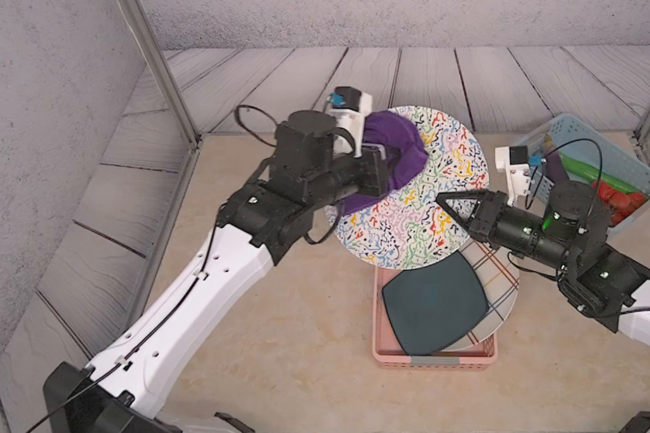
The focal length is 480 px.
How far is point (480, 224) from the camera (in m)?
0.627
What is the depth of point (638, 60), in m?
1.111
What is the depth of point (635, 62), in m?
1.115
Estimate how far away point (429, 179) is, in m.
0.713
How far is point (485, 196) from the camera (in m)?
0.656
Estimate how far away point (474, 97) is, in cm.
119.2
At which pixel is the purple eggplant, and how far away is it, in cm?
(554, 168), 114.2 cm
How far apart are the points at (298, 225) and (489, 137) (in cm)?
83.8
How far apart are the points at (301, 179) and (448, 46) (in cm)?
66.3
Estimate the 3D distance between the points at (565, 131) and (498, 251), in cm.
44.8
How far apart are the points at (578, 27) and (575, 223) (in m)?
0.653
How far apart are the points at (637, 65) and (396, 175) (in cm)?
74.9
